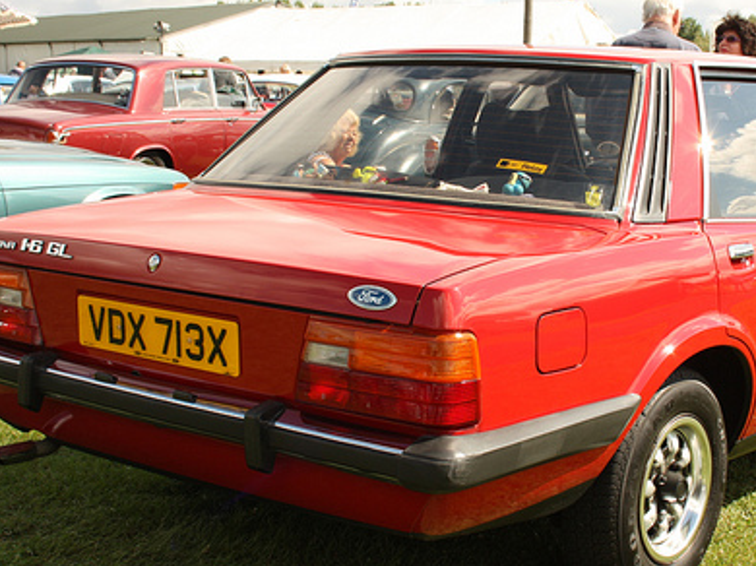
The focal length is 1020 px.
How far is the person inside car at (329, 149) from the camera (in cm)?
316.6
